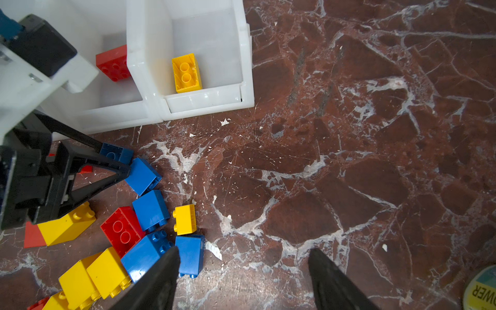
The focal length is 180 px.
1. If only the gripper can be moved, which way, left or right, should it go in the camera image to line up with the yellow brick at (186,72)?
left
2. The red brick at (113,64) lands on which side, right or left, if the image is flipped side-to-side?
right
